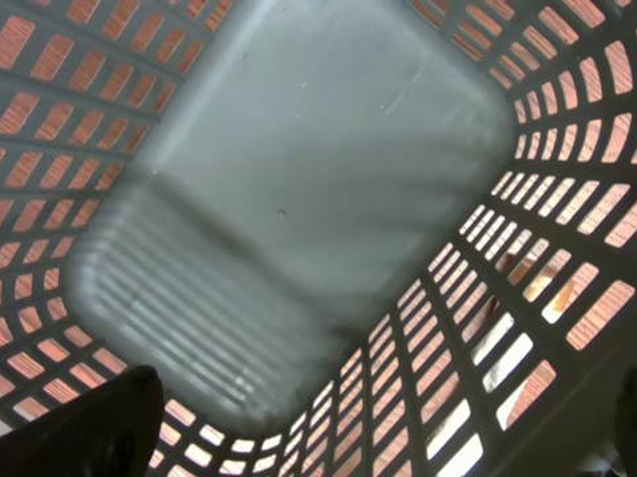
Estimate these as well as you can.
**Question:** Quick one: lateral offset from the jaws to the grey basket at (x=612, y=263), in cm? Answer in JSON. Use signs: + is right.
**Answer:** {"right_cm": 8.3}

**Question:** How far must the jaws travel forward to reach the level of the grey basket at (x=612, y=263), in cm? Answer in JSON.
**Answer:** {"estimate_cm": 6.4}

